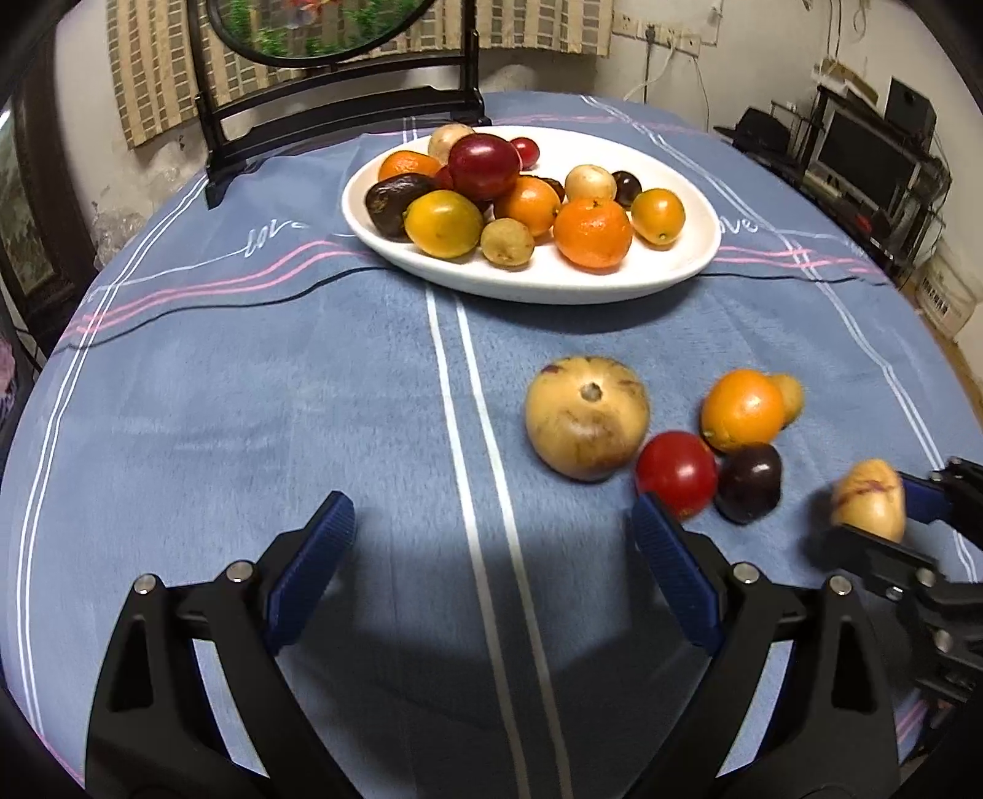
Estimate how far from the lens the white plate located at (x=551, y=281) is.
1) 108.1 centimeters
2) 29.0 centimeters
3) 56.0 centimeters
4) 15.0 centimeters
4
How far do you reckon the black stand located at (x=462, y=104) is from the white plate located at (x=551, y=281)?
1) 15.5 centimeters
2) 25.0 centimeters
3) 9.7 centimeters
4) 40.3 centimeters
4
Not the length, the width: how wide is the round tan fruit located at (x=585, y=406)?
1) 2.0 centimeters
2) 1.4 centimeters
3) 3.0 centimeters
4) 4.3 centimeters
4
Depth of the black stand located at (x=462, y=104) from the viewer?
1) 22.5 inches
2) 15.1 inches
2
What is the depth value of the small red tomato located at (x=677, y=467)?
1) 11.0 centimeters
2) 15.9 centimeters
1
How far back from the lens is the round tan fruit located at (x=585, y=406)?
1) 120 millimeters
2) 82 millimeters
1
